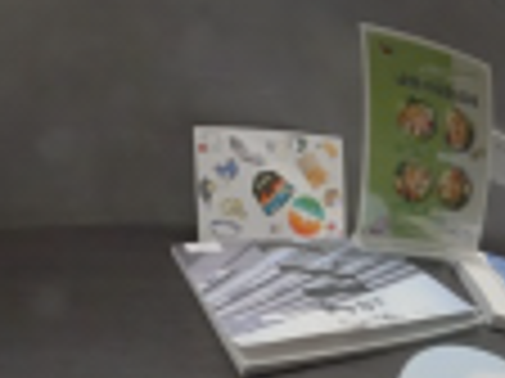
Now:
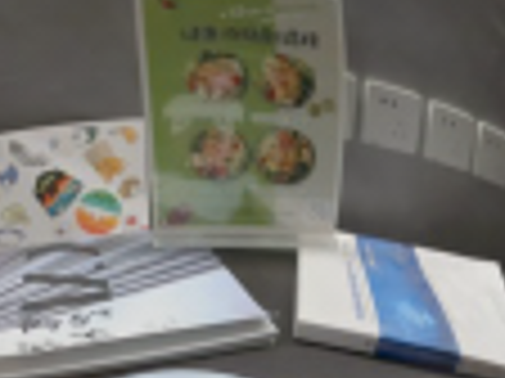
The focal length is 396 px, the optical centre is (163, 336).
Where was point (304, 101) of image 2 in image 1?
[468, 147]
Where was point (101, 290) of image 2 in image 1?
[356, 283]
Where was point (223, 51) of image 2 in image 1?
[423, 99]
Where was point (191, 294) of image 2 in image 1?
[421, 291]
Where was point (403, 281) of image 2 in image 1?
out of view
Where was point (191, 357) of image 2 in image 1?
[445, 337]
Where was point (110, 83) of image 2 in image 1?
[315, 101]
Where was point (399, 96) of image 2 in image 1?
out of view
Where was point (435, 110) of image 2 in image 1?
out of view
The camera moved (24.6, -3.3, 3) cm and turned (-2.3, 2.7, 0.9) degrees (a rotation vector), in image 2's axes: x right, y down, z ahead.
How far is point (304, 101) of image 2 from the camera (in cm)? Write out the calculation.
Same point in image 1: (468, 147)
Lens distortion: too large to triangulate
Estimated depth: about 33.8 cm
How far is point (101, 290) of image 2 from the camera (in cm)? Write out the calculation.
Same point in image 1: (356, 283)
Lens distortion: too large to triangulate
Estimated depth: about 36.2 cm
